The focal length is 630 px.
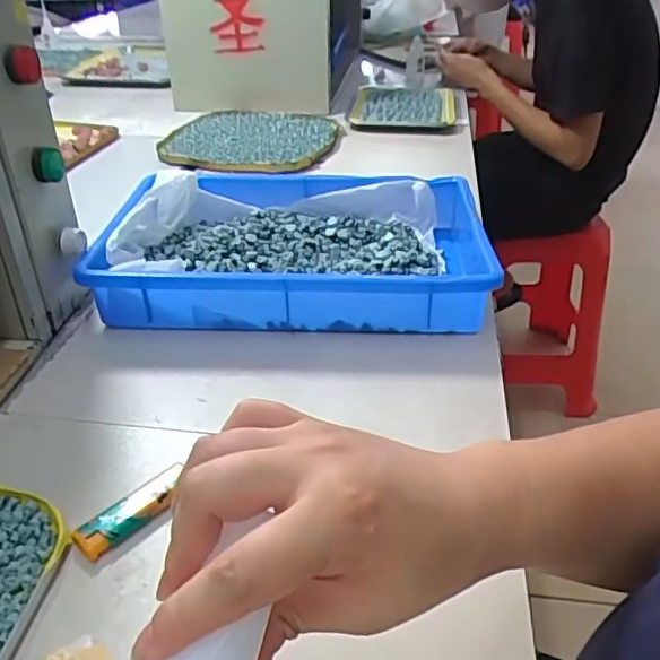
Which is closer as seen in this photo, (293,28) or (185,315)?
(185,315)

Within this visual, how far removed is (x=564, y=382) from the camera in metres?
1.628

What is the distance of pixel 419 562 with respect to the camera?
212mm

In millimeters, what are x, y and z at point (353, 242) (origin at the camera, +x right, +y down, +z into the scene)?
(25, -95, 684)

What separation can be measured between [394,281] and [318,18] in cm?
77.8

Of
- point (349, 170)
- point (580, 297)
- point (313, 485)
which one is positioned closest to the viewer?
point (313, 485)

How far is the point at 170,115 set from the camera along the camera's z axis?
1.380m

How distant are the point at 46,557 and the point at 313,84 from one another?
3.558 ft

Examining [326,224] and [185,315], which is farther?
[326,224]

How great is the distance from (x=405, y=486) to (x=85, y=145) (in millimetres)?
970

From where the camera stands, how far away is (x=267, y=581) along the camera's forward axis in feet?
0.619

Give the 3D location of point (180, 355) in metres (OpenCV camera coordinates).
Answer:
(-0.129, 0.022, 0.543)

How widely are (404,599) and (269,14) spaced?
1.085 m

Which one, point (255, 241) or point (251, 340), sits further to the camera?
point (255, 241)

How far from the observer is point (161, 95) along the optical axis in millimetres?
1347

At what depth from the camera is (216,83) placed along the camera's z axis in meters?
1.200

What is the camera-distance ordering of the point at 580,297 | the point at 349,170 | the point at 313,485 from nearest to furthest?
1. the point at 313,485
2. the point at 349,170
3. the point at 580,297

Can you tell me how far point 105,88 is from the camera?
136.9cm

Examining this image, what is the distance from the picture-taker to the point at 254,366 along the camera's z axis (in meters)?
0.525

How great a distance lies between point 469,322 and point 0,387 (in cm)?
38.7

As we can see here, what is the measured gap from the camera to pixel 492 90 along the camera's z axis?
130.3 cm

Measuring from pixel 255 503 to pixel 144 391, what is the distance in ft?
1.049

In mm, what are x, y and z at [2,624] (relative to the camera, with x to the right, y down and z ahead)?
(-169, 152, 327)
